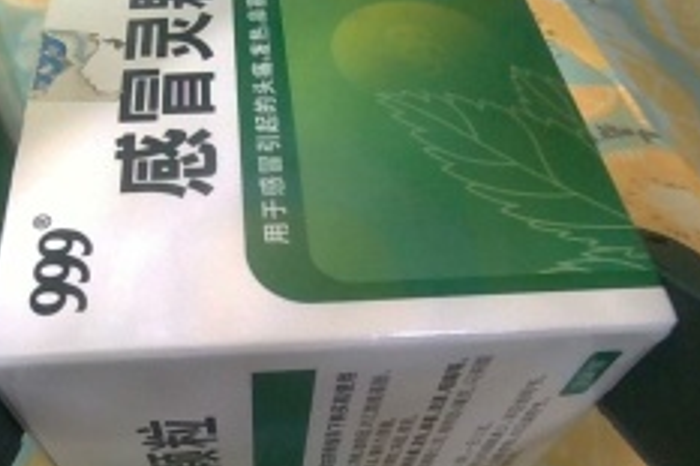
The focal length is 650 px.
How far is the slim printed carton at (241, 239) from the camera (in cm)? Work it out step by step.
Real span ≈ 7.2 cm
Endpoints: (4, 239), (635, 239)
Apparent span = 635 - 4 = 631 px
Depth = focal length * real span / apparent span = 650 * 7.2 / 631 = 7.4 cm
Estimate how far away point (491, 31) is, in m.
0.091
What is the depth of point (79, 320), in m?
0.068
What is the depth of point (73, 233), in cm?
7.3
